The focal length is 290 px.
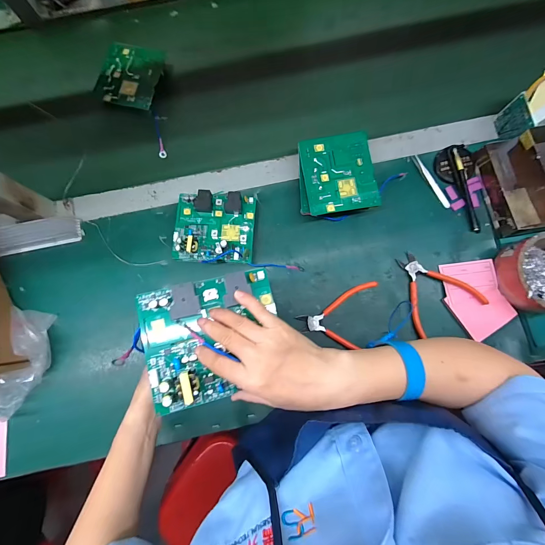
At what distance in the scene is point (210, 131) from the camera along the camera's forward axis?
0.56 meters

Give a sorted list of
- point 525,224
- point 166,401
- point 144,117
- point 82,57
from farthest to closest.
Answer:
1. point 82,57
2. point 144,117
3. point 525,224
4. point 166,401

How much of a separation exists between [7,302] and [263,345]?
479 millimetres

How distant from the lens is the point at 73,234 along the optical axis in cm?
49.8

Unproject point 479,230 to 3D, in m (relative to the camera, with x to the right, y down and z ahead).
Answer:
(0.355, -0.072, 0.493)

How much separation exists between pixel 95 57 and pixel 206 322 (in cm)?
65.6

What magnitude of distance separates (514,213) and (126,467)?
64.8 cm

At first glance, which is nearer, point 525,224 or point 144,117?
point 525,224

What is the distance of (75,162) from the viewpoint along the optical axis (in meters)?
0.51

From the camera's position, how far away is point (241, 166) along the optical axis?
53.0 centimetres

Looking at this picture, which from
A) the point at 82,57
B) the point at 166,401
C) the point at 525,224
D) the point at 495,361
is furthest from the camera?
the point at 82,57

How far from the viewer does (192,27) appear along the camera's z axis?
0.58m

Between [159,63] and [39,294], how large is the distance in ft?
1.57

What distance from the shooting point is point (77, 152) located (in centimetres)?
51.0

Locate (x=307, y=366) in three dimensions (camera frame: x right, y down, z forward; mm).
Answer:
(30, 80, 247)

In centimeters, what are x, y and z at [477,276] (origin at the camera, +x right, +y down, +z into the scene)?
(34.2, 0.7, 48.0)

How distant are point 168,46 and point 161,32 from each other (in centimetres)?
3.3

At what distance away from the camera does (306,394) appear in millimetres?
242

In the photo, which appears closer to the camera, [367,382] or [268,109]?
[367,382]

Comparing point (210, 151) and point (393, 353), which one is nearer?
point (393, 353)

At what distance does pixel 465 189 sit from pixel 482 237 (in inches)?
3.48

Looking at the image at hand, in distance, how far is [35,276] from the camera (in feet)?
1.61

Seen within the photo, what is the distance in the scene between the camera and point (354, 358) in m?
0.26
